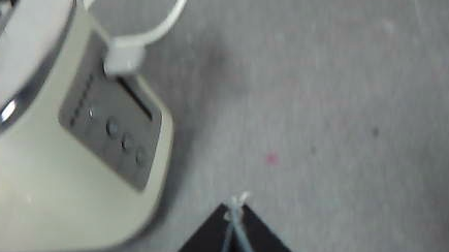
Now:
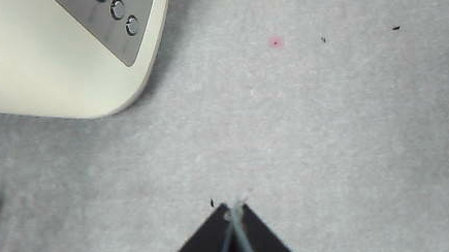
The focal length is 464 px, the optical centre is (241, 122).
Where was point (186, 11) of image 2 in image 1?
[190, 145]
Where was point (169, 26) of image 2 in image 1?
[176, 159]
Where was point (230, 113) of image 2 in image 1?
hidden
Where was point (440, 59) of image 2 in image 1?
[419, 153]
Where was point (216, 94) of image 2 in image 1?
hidden
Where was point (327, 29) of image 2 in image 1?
[315, 141]
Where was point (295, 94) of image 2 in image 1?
[294, 202]
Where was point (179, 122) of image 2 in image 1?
hidden
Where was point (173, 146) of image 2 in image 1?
out of view
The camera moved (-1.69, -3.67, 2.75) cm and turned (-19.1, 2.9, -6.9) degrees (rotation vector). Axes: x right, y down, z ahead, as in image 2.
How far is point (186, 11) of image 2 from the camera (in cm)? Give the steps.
In image 1: (190, 145)
Lens distortion: small
Without the rotation = (190, 145) rotated by (19.1, -2.9, 6.9) degrees = (170, -22)
Parallax in y = -22 - 11 = -33 px
Pixels from centre = -22 - 122 = -144 px
Depth = (focal length * move down - pixels from centre * move ahead) / parallax = (464 * (-3.67) - (-144) * 2.75) / (-33) = (-1702.88 - (-396)) / (-33) = -1306.88 / (-33) = 39.6 cm
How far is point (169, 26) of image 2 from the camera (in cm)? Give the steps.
In image 1: (176, 159)
Lens distortion: small
Without the rotation = (176, 159) rotated by (19.1, -2.9, 6.9) degrees = (155, -8)
Parallax in y = -8 - 26 = -34 px
Pixels from centre = -8 - 122 = -130 px
Depth = (focal length * move down - pixels from centre * move ahead) / parallax = (464 * (-3.67) - (-130) * 2.75) / (-34) = (-1702.88 - (-357.5)) / (-34) = -1345.38 / (-34) = 39.6 cm
